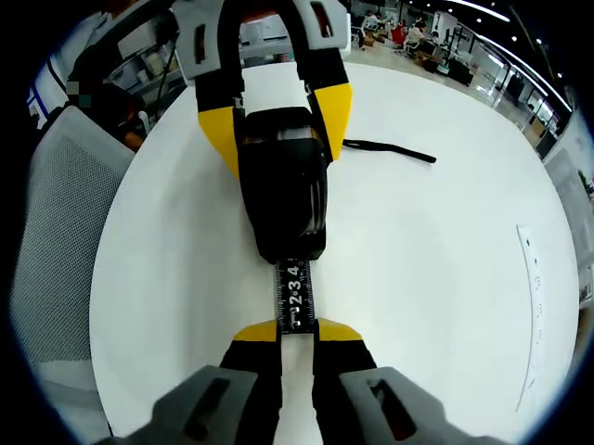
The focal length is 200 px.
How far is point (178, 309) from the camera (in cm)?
12.9
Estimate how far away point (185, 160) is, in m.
0.20
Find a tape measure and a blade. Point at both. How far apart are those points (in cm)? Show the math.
Tape measure: at (289, 185), depth ≈ 8.9 cm
Blade: at (295, 295), depth ≈ 12.2 cm
Gap in the image plane ≈ 6.3 cm
Depth gap = 12.2 - 8.9 = 3.3 cm
Distance = √(gap in the image plane² + depth gap²) = √(6.3² + 3.3²) = 7.1 cm
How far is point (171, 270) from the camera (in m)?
0.14
